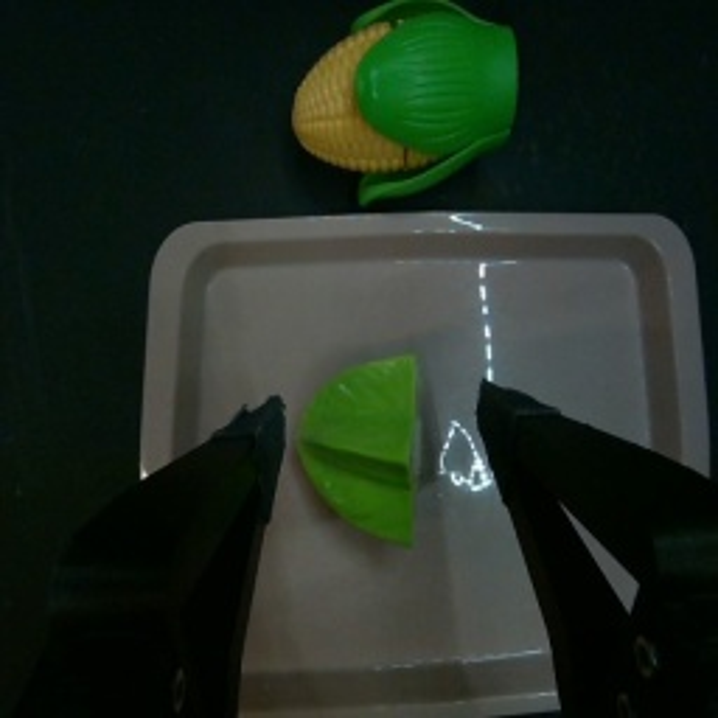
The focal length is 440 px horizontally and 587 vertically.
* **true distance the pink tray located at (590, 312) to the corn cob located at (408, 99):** 106 mm.
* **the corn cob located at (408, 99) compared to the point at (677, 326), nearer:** The corn cob located at (408, 99).
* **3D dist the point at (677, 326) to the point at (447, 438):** 102 mm.
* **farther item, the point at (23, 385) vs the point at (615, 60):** The point at (615, 60).
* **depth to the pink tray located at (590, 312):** 190 mm.
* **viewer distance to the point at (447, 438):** 181 mm.
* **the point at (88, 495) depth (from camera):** 174 mm.
